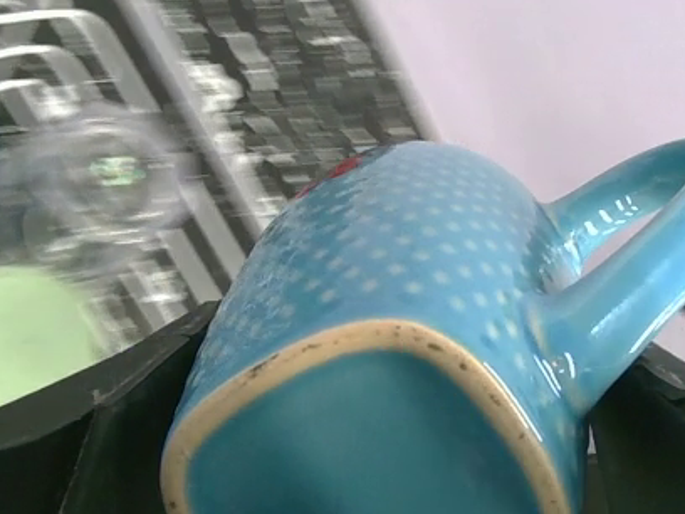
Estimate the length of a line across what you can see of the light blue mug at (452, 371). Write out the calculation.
Real span ~ 5.6 cm
Opposite edges: (244, 267), (584, 438)
Span in the image = sqrt((584 - 244)**2 + (438 - 267)**2) = 381 px
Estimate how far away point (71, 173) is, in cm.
26.5
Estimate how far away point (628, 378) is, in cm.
11.3
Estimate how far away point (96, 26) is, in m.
0.430
